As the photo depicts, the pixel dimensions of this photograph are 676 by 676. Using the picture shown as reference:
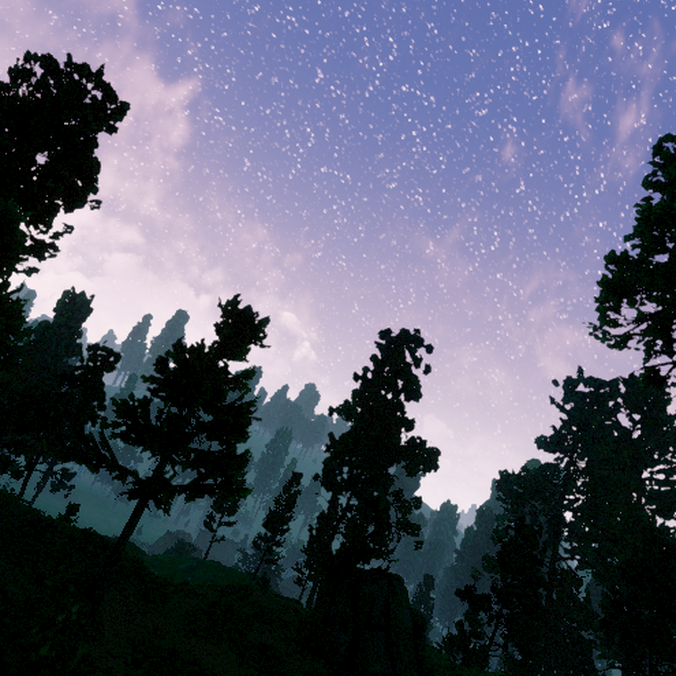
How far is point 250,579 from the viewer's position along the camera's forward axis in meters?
65.3

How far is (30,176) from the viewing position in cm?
2338

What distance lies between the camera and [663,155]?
856 inches

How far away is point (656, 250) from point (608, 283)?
2124 millimetres

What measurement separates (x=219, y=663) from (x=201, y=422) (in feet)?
25.2

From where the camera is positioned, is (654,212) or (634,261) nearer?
(654,212)

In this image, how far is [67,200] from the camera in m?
25.4

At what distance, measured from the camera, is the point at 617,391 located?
258 feet

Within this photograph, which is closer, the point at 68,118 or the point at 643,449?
the point at 68,118

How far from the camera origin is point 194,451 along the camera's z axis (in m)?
16.3

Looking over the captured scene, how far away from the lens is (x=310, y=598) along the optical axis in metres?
51.5

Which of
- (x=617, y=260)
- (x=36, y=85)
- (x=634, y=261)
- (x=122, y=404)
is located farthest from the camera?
(x=36, y=85)

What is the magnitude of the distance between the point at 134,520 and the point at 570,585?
83.1 metres

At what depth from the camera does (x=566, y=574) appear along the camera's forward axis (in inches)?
2982

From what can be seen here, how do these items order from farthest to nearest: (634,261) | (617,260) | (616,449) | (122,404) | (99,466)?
1. (616,449)
2. (634,261)
3. (617,260)
4. (99,466)
5. (122,404)

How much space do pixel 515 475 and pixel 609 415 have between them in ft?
82.4

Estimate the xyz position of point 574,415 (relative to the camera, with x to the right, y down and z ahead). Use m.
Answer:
(41.46, 13.67, 78.26)

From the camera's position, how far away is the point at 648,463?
75.4 meters

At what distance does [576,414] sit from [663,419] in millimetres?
15560

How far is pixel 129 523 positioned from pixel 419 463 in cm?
4755

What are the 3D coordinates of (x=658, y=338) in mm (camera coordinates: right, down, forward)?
(15387, -13, 21325)

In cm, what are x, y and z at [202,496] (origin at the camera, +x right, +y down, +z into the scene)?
(-463, 538, 1496)
